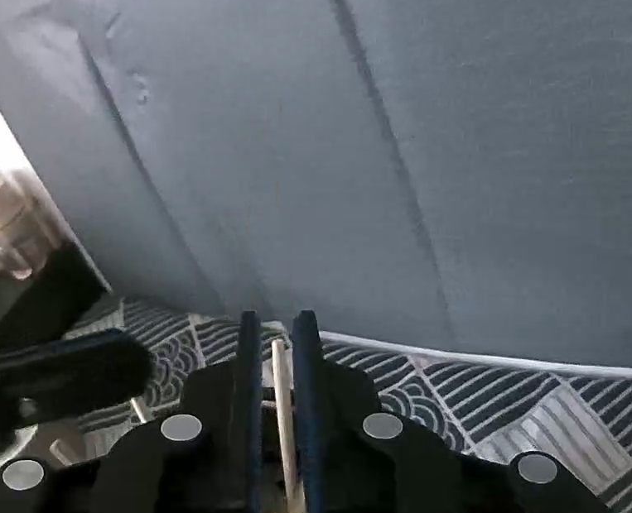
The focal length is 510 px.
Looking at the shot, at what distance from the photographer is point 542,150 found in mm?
216

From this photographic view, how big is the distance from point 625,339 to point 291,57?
0.26 metres

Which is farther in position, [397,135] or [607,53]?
[397,135]

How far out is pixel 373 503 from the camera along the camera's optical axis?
2.85 inches

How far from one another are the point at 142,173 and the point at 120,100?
2.59 inches

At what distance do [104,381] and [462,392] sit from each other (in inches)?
10.48

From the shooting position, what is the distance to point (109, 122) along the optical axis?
0.34 meters

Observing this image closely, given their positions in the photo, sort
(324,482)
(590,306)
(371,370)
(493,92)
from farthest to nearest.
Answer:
1. (371,370)
2. (590,306)
3. (493,92)
4. (324,482)

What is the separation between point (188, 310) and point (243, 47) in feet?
1.00

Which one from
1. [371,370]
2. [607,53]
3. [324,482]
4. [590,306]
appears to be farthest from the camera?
[371,370]

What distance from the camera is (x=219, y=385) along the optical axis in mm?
97

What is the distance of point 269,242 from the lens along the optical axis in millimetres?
358

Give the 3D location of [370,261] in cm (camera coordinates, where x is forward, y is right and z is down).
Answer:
(32.5, 3.5, 0.4)

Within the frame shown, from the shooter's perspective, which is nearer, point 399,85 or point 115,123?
point 399,85

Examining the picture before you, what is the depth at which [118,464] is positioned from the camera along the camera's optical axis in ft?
0.23

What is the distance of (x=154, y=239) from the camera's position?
1.411 ft

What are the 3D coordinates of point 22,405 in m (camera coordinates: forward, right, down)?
(0.111, -0.073, 0.040)

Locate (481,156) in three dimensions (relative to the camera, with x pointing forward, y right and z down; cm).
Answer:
(23.4, 8.1, -4.6)

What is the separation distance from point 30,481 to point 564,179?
0.24 meters

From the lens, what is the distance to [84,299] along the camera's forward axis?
0.54m

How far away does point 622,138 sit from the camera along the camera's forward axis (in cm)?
19.3

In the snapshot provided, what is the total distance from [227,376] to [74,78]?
31.6cm

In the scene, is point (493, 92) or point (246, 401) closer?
point (246, 401)
